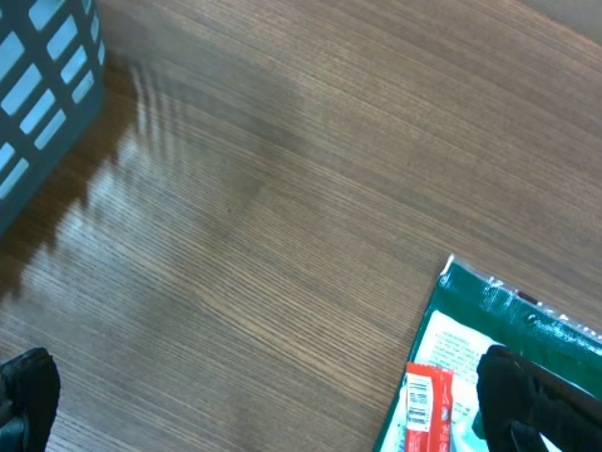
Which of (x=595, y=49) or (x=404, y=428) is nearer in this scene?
(x=404, y=428)

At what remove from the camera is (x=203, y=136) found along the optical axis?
307 mm

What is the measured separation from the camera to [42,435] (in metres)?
0.083

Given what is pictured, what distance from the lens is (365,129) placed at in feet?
1.091

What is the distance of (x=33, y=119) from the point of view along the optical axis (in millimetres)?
214

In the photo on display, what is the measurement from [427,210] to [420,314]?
0.262 ft

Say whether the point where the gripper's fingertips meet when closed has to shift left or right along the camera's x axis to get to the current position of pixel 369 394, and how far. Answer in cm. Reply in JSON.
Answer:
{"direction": "right", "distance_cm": 5.4}

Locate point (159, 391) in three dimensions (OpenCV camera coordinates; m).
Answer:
(-0.091, 0.106, 0.255)

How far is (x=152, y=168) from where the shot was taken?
0.293 metres

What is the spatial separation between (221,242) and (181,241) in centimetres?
2.8

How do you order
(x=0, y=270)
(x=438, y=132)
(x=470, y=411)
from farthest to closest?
1. (x=438, y=132)
2. (x=470, y=411)
3. (x=0, y=270)

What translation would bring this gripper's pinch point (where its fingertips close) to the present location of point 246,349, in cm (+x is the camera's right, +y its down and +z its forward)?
(-2.9, 4.9, 17.6)

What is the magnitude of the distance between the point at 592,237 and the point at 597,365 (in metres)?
0.099

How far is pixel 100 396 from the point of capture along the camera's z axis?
0.248m

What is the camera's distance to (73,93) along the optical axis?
0.240 metres

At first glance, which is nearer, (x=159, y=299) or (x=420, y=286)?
(x=159, y=299)

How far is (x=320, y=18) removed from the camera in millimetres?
356

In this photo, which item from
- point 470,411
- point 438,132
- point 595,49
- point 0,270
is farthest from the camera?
point 595,49

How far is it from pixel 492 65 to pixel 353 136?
152 millimetres

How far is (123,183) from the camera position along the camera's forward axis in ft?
0.941

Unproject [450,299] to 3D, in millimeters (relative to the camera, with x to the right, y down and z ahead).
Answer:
(108, 53, 303)

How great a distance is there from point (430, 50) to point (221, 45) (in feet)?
0.599

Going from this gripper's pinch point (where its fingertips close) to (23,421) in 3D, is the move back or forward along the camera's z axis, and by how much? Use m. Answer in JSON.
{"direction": "back", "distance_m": 0.019}

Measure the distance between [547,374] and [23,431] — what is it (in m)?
0.104

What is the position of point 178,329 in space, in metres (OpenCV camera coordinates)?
(-0.082, 0.069, 0.267)

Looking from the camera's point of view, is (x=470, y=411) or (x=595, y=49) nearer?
(x=470, y=411)

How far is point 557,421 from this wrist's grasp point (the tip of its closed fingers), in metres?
0.056
